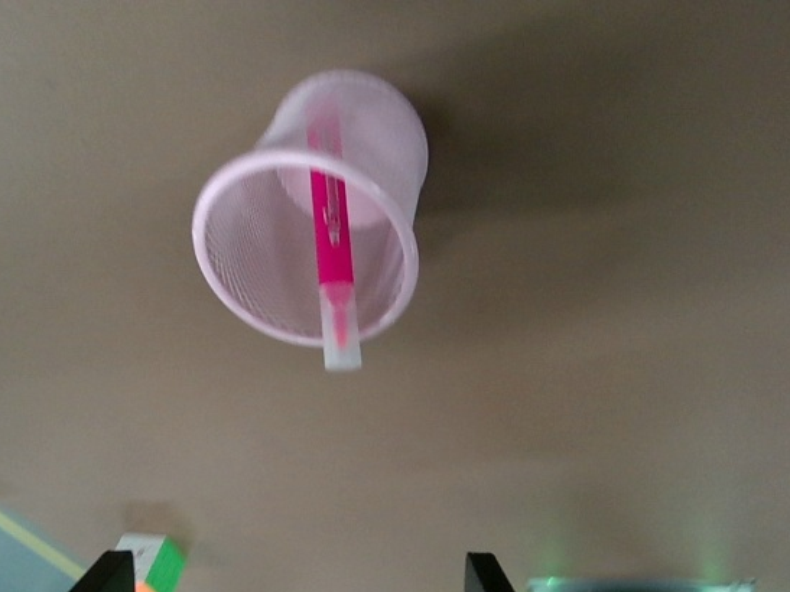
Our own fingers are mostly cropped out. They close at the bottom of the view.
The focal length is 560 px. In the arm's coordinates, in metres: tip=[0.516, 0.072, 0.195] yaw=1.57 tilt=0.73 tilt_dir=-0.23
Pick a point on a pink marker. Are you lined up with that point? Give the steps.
Pink marker: pixel (328, 188)
Spot straight below the gripper: (364, 316)
Offset right in the picture ≈ -0.021 m
Offset up in the picture ≈ 0.040 m
Picture right, in the arm's axes = (cos(yaw), sin(yaw)) = (cos(1.57), sin(1.57)) = (0.001, 1.000)
Picture up, in the arm's axes = (-sin(yaw), cos(yaw)) = (-1.000, 0.001)
Move = offset right · picture right + offset up · picture up = -0.021 · (0.001, 1.000) + 0.040 · (-1.000, 0.001) = (-0.040, -0.021) m
Target = tip + move = (0.516, 0.072) + (-0.040, -0.021) = (0.476, 0.051) m
Distance to move = √((-0.040)² + (-0.021)²) = 0.045 m
Lined up (within 0.02 m)? 0.045 ≥ 0.02, so no
